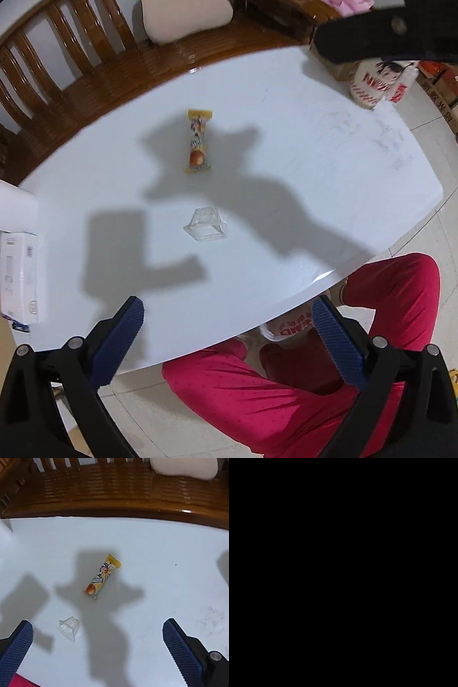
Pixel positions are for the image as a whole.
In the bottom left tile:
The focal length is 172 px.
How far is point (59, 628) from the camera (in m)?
0.376
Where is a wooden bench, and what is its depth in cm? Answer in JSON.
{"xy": [113, 488], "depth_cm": 88.7}
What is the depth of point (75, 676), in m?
0.322
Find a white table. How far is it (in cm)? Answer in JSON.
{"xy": [155, 569], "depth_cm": 38.3}
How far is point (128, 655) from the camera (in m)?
0.318
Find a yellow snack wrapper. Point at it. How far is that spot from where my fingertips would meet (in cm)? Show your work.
Where the fingertips would meet: pixel (101, 622), depth: about 12.9 cm
Yellow snack wrapper: pixel (101, 576), depth: about 37.8 cm
Ahead = object depth - fingertip depth = 37.8 - 12.9 = 24.9 cm
Right of the fingertips: about 0.4 cm
Down from the fingertips: about -3.2 cm
Total distance = sqrt(ahead^2 + right^2 + down^2) = sqrt(24.9^2 + 0.4^2 + (-3.2)^2) = 25.1 cm
